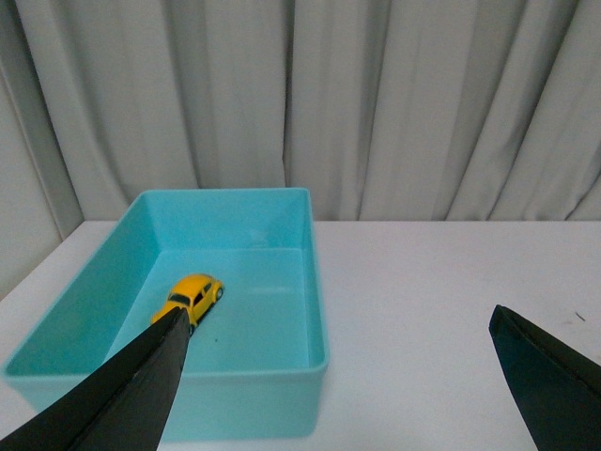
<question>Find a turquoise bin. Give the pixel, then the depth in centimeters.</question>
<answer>318,311, 31.4 centimeters</answer>
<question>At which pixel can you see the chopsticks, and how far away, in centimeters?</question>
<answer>I can't tell, because I don't see any chopsticks.</answer>
